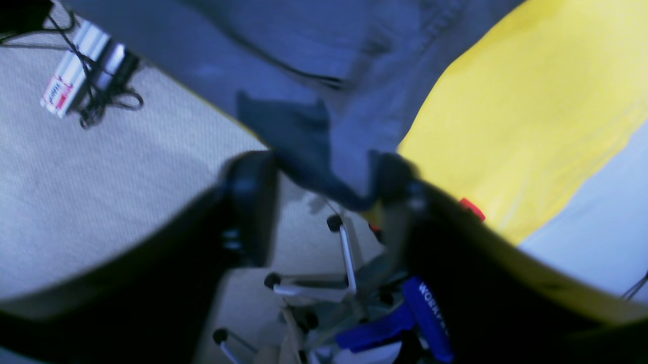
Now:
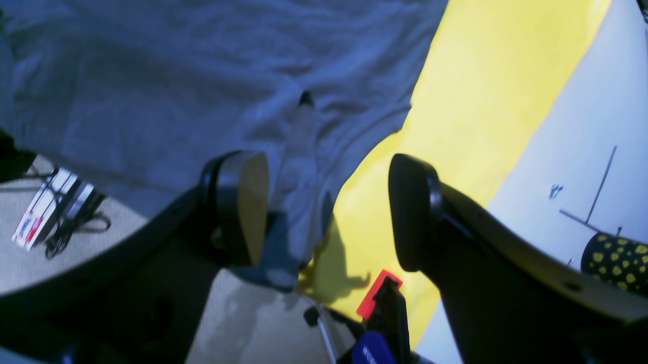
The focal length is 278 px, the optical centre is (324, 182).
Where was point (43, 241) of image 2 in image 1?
[76, 110]
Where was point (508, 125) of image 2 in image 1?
out of view
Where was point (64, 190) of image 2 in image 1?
[92, 56]
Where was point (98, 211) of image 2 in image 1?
[129, 86]
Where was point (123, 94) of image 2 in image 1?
out of view
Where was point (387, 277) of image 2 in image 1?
[468, 207]
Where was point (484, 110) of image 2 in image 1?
out of view
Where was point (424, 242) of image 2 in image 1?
on the gripper
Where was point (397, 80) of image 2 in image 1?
out of view
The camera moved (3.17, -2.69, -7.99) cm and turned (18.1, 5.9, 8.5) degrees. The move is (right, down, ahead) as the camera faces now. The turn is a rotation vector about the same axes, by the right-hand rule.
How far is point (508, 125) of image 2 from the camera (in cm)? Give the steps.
In image 1: out of view, so can't triangulate
Estimated depth ≈ 32.6 cm
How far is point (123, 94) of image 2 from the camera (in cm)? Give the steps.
In image 1: out of view, so can't triangulate
Estimated depth ≈ 18.9 cm
